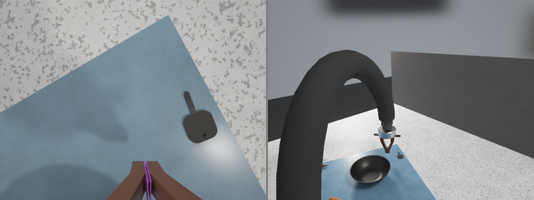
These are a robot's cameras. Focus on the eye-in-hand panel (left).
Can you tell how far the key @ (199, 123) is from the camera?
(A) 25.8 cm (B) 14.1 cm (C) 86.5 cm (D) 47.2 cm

B

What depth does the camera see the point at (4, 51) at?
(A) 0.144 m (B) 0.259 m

A

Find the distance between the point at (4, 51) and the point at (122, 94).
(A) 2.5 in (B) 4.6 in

B

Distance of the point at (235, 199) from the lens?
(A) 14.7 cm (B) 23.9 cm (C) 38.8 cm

A

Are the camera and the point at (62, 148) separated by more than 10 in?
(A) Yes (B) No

B

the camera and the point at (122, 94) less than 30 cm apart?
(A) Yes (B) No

A

